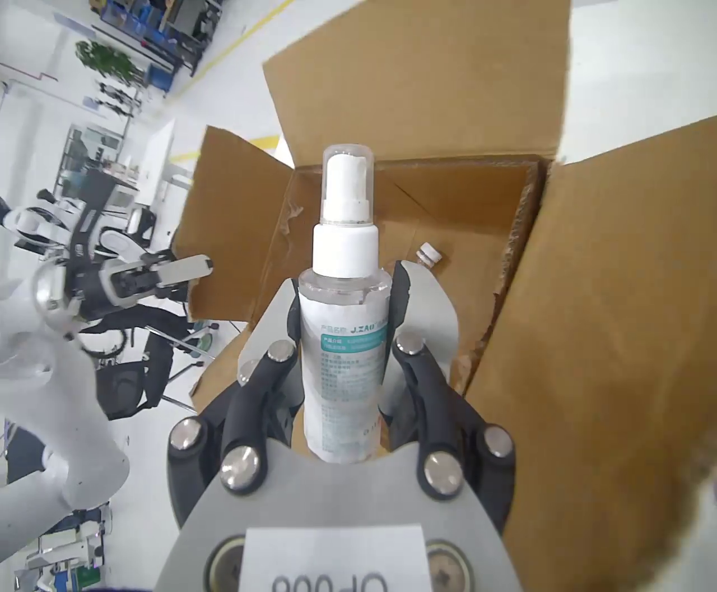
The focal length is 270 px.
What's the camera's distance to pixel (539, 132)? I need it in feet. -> 0.5 feet.
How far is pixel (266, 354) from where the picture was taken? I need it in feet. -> 0.3 feet.
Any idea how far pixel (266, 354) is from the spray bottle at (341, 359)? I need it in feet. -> 0.1 feet.
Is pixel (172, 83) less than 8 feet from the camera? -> No.
